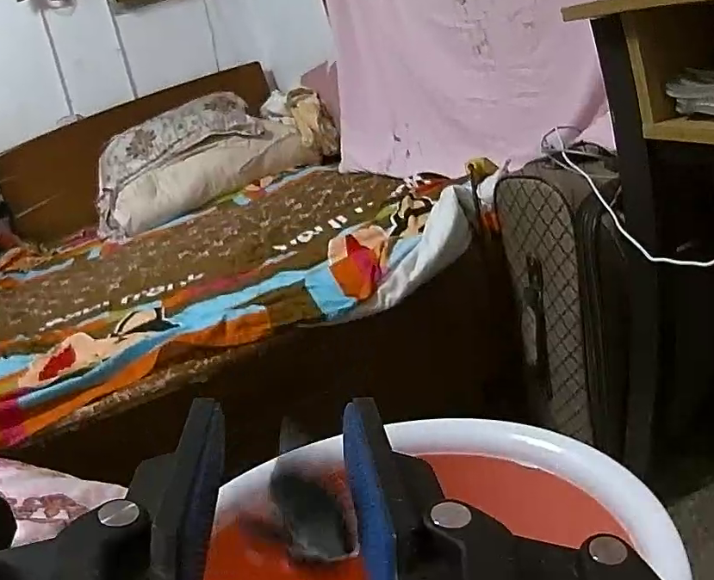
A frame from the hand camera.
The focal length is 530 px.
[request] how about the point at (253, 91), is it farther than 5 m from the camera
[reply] no
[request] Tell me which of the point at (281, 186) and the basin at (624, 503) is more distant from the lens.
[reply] The farther one is the point at (281, 186).
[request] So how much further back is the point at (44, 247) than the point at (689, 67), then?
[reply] The gap is 1.61 m.
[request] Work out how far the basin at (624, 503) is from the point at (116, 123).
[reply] 2.54 m or so.
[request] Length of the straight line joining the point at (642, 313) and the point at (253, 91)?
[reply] My estimate is 2.32 m.
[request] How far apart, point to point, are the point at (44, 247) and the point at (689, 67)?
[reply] That's roughly 2.39 m.
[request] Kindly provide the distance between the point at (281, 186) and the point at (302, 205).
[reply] They're about 0.44 m apart.
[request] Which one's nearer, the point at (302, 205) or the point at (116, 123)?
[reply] The point at (302, 205) is nearer the lens.
